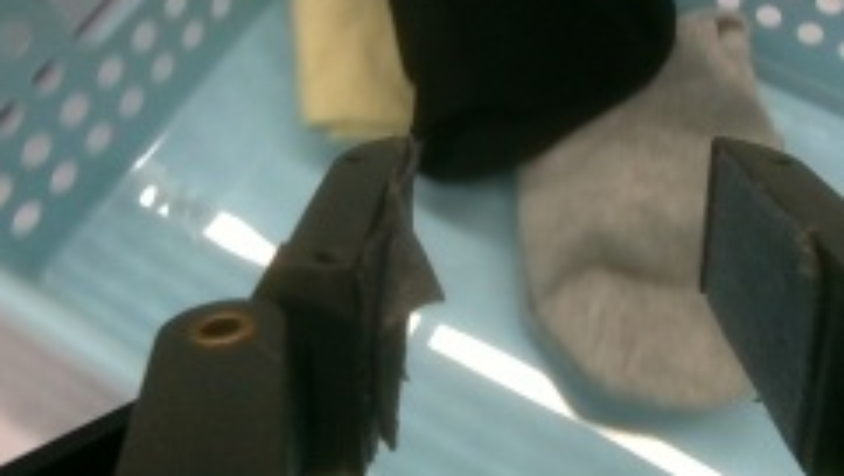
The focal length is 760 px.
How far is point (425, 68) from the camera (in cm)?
22.9
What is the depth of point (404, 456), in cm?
21.0
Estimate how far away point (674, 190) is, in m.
0.22
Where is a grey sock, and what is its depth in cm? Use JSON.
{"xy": [611, 187], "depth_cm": 21.8}
